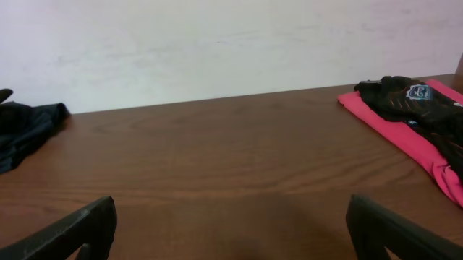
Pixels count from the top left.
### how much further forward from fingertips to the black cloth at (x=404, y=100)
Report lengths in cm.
31.1 centimetres more.

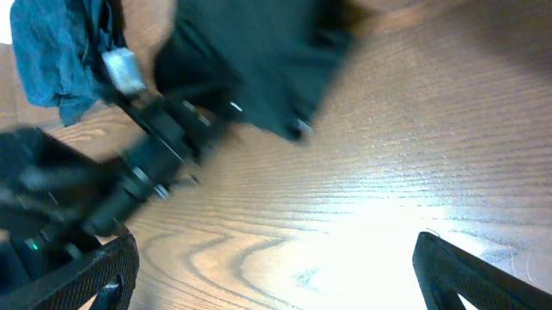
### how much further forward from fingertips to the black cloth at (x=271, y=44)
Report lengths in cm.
22.4 centimetres more.

